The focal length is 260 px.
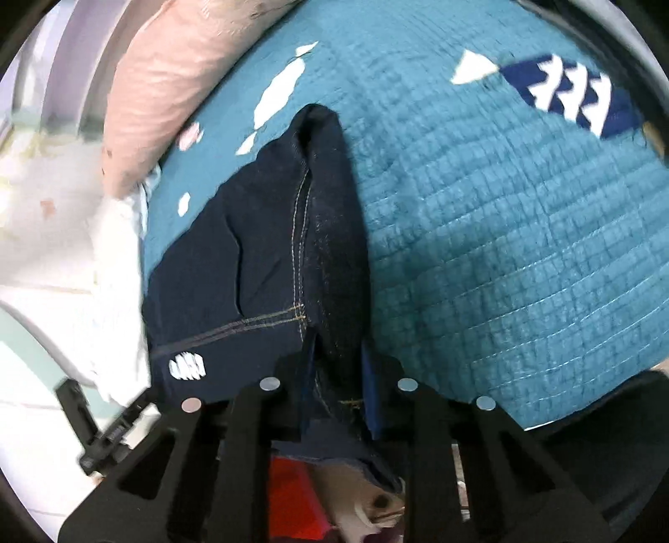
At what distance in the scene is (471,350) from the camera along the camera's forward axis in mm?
123

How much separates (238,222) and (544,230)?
0.745ft

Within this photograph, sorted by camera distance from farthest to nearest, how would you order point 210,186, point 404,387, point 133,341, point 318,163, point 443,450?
1. point 133,341
2. point 210,186
3. point 318,163
4. point 404,387
5. point 443,450

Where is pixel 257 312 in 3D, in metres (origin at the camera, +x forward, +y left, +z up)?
(0.198, 0.061, -0.033)

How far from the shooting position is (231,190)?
8.73 inches

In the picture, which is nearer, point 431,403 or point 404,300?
point 431,403

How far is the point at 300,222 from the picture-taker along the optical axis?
18.1cm

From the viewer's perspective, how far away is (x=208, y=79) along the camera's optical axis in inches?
11.94

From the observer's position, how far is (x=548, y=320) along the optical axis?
0.10 m

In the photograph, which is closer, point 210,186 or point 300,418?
point 300,418

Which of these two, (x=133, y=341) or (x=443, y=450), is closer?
(x=443, y=450)

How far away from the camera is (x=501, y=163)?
0.11 metres

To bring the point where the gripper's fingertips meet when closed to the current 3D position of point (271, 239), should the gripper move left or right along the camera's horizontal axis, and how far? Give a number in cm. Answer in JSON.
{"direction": "left", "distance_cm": 4.9}

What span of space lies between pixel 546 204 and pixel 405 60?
15.0cm

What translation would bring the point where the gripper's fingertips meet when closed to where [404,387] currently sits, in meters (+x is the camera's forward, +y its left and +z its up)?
(-0.053, -0.022, -0.001)

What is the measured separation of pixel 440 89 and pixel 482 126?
4.2 cm

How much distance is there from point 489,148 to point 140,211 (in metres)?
0.75

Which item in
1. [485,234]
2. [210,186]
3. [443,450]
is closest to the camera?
[443,450]

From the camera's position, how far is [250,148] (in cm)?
25.7

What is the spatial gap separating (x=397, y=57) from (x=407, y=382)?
22.4 cm

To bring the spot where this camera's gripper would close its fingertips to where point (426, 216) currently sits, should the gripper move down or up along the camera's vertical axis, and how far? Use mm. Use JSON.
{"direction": "up", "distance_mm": 68}

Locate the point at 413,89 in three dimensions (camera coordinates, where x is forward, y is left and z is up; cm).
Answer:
(14.3, -5.6, 12.8)

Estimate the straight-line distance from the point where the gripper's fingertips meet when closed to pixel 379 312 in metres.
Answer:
0.04

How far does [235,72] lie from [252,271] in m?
0.39

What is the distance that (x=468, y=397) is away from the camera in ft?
0.40

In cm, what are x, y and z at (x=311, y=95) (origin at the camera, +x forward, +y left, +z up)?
(20.9, 2.1, 17.1)

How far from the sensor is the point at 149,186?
51.1cm
